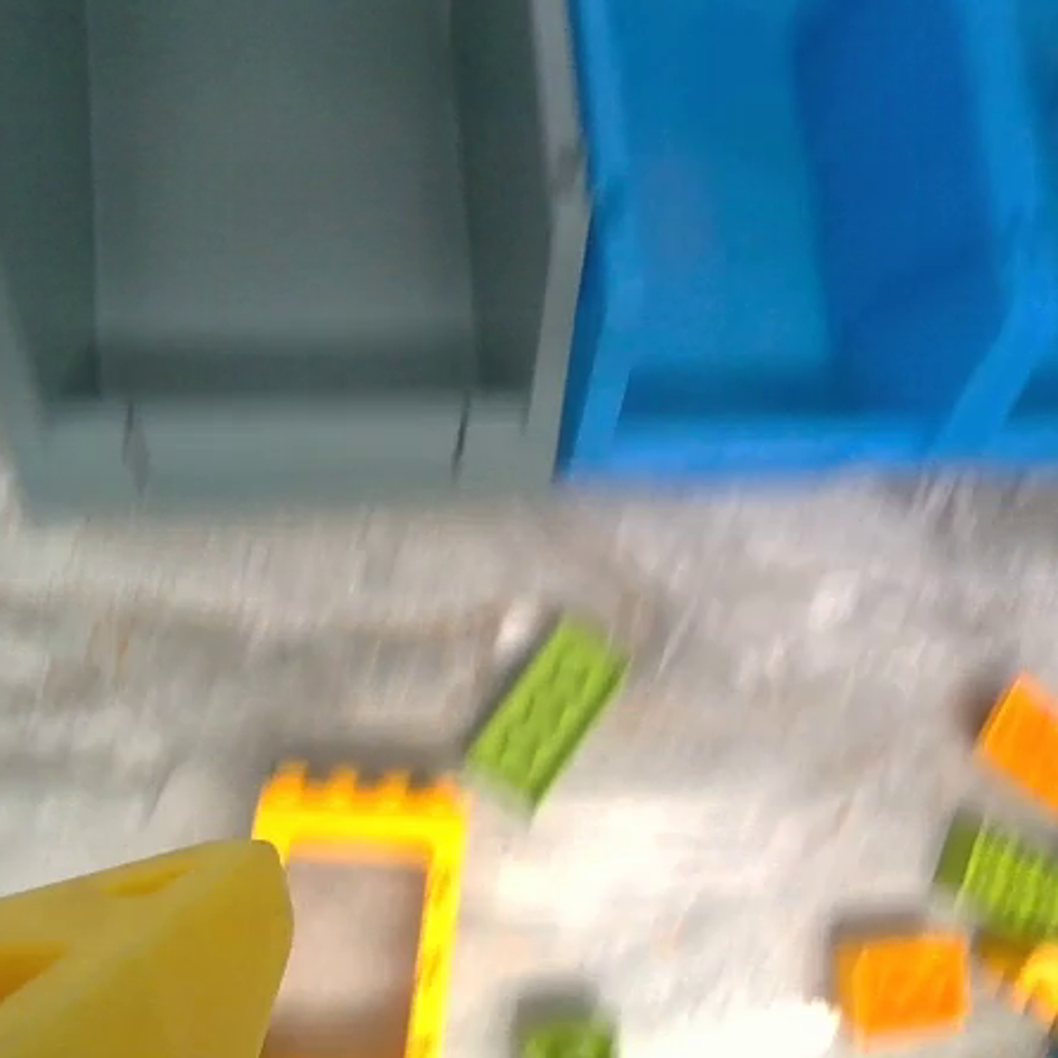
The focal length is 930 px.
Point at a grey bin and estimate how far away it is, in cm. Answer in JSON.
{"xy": [262, 214], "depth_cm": 33.5}
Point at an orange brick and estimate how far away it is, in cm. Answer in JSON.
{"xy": [1033, 741], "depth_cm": 39.6}
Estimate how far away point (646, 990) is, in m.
0.34
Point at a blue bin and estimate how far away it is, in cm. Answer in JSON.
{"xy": [926, 214], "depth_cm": 34.5}
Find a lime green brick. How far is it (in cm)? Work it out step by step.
Pixel: (542, 719)
Edges: (498, 784), (599, 635)
Span in pixels = √((599 - 498)² + (784 - 635)²) = 180 px
Physical span ≈ 6.5 cm
Depth = focal length × physical span / span in pixels = 930 × 6.5 / 180 = 33.6 cm
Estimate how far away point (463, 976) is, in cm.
32.3
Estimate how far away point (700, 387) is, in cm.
38.6
